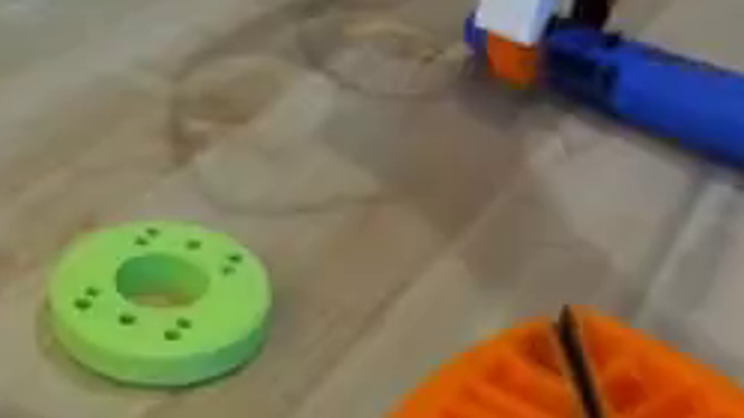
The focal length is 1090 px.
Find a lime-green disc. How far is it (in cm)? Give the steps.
Location: (159, 288)
Endpoints: (49, 304), (270, 304)
Size in the image = 270 − 49 = 221 px
Physical size ≈ 8.6 cm
Depth = focal length × physical size ÷ size in the image = 1090 × 8.6 ÷ 221 = 42.4 cm
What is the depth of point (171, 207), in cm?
51.2
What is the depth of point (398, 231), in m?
0.515
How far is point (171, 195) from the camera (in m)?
0.522
